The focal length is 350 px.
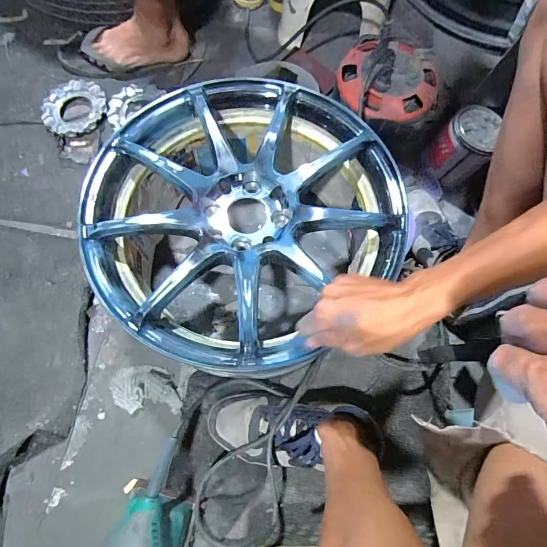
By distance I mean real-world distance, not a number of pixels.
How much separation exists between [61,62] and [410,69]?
73.2cm

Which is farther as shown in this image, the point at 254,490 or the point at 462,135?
the point at 462,135

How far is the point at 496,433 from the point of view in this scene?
0.325 metres

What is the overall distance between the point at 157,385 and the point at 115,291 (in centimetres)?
21.2

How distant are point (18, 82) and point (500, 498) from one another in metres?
1.052

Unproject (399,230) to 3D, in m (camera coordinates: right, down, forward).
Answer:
(0.169, -0.057, 0.464)

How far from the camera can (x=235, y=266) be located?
1.490ft

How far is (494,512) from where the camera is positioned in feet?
0.806

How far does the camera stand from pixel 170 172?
484mm

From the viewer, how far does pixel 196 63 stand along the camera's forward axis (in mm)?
775

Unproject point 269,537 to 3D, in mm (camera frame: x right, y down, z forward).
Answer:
(-7, 396, 521)

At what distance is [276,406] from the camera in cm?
52.8

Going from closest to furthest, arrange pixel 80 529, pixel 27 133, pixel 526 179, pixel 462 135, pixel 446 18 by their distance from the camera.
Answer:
pixel 526 179
pixel 80 529
pixel 462 135
pixel 27 133
pixel 446 18

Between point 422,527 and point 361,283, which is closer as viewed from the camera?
point 361,283

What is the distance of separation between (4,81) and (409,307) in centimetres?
94.2

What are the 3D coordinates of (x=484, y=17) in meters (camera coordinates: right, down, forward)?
(0.486, -0.590, 0.802)

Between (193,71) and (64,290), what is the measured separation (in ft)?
1.759

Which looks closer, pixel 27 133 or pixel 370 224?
pixel 370 224

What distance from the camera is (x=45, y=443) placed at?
0.546 metres

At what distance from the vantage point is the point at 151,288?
1.984 ft

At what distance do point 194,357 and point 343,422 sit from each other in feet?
0.760

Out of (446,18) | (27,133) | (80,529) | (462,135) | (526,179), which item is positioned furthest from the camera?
(446,18)

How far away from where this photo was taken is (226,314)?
0.594 meters
